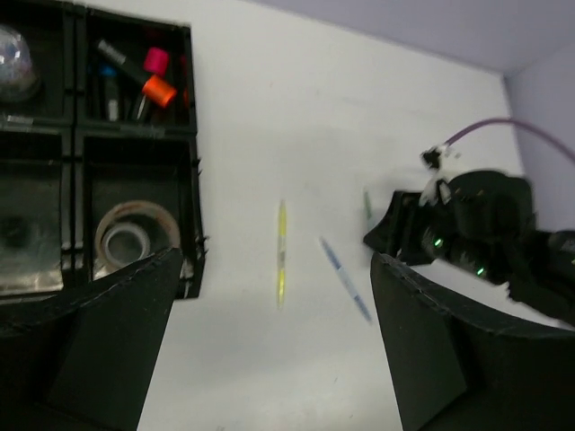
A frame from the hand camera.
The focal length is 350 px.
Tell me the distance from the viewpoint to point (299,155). Its depth is about 53.8 centimeters.
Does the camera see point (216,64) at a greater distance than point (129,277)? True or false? true
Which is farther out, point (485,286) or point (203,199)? That's point (485,286).
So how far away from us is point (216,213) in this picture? It's about 46.3 centimeters away.
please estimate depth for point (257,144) Point (257,144) sits about 51.1 centimeters away.
